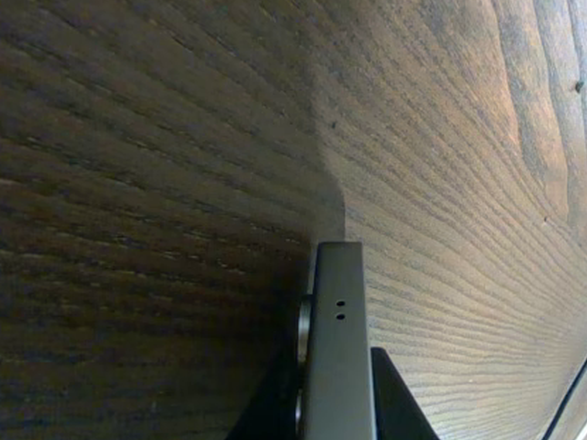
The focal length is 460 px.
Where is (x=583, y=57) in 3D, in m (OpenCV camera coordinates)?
(0.096, -0.054, 0.141)

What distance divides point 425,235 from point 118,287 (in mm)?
78

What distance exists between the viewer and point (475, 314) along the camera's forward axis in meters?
0.17

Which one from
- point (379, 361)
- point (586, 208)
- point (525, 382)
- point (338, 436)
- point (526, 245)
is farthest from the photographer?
point (525, 382)

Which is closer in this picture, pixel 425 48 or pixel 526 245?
pixel 425 48

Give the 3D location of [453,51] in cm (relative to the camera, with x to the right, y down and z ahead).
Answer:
(3.4, -3.6, 9.5)

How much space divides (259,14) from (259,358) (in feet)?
0.21

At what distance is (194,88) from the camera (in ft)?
0.20

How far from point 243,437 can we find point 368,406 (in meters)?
0.02

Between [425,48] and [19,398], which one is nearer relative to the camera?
[19,398]

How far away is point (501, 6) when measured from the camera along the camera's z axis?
99 mm

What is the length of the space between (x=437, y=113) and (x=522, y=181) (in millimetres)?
67

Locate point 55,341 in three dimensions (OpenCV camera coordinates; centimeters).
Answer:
(-3.1, 1.6, 6.5)

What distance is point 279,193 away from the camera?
0.261ft

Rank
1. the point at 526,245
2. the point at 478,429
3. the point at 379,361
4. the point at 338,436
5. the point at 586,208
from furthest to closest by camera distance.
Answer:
the point at 478,429
the point at 586,208
the point at 526,245
the point at 379,361
the point at 338,436

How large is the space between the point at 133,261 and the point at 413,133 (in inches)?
2.43

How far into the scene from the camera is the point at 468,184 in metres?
0.12

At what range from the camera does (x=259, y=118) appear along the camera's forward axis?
7.1 centimetres

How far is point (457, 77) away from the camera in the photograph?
0.326 feet

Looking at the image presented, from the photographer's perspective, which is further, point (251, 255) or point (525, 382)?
point (525, 382)

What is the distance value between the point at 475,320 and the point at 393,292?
0.07 m

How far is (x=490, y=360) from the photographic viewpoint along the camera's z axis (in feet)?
0.68

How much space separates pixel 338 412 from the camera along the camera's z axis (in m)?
0.07
